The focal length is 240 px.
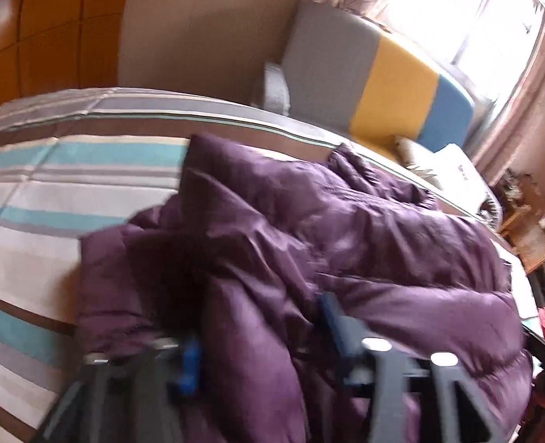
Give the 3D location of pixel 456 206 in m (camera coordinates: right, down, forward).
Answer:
(0.410, -0.041, 0.422)

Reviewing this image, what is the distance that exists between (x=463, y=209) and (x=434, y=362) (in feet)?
1.812

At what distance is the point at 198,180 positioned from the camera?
114 millimetres

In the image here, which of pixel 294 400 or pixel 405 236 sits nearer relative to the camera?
pixel 294 400

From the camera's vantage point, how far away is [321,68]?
0.827m

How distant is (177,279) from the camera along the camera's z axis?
0.115 meters

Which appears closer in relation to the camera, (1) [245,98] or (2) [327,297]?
(2) [327,297]

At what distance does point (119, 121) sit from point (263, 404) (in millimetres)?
346

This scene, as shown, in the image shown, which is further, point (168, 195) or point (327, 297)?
point (168, 195)

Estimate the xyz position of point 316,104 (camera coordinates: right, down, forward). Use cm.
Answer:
(18.4, -49.2, 91.9)

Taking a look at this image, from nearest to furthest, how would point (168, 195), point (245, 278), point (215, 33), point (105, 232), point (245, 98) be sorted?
point (245, 278) → point (105, 232) → point (168, 195) → point (215, 33) → point (245, 98)

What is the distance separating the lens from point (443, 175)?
698 mm

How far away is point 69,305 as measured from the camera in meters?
0.113

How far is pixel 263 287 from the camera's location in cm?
9.8

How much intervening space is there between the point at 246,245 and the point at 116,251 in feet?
0.258

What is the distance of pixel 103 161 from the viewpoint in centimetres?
20.6

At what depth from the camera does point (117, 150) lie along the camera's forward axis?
0.221 meters

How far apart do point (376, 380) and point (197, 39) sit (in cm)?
141.2

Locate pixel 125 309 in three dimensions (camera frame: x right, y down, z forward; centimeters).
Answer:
(-7.0, 4.1, 9.4)

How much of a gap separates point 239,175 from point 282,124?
25.4 cm

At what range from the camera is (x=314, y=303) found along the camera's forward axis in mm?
104

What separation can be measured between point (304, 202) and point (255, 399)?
10.1cm

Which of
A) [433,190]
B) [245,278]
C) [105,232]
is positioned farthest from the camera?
[433,190]
